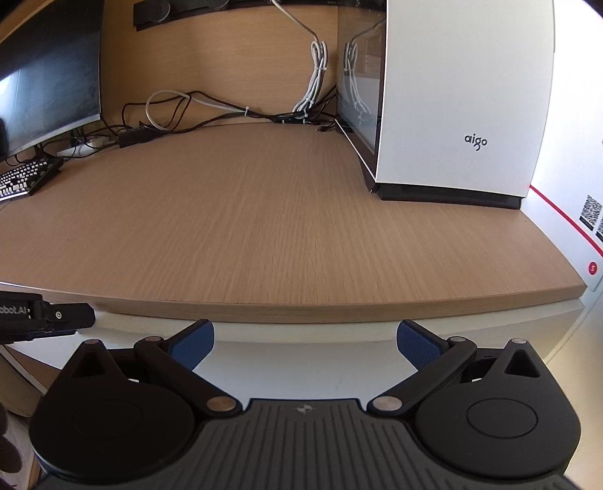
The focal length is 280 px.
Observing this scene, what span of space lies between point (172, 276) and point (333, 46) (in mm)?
540

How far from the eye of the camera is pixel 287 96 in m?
0.536

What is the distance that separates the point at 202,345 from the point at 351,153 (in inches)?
13.96

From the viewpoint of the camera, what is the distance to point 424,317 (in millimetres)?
179

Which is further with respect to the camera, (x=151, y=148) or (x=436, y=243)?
(x=151, y=148)

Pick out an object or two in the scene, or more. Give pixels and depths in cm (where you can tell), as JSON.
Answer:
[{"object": "white box", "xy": [587, 211]}, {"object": "white PC case", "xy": [464, 94], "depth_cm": 19.9}, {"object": "monitor", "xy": [45, 75]}]

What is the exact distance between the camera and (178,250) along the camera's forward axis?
0.675 ft

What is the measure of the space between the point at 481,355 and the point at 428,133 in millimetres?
217

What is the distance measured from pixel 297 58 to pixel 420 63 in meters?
0.405

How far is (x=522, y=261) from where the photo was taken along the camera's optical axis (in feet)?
0.668

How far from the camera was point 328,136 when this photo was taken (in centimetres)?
46.7

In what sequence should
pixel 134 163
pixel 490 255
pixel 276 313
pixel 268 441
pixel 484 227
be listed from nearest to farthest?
pixel 268 441 < pixel 276 313 < pixel 490 255 < pixel 484 227 < pixel 134 163

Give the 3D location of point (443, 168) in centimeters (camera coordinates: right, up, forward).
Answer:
(13.4, 9.4, 24.8)

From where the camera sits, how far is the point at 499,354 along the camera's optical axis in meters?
0.077

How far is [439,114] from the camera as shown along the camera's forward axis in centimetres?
21.4

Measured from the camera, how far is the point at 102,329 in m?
0.162

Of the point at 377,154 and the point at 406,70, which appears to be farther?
the point at 377,154

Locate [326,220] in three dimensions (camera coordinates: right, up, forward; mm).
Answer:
(16, 36, 238)
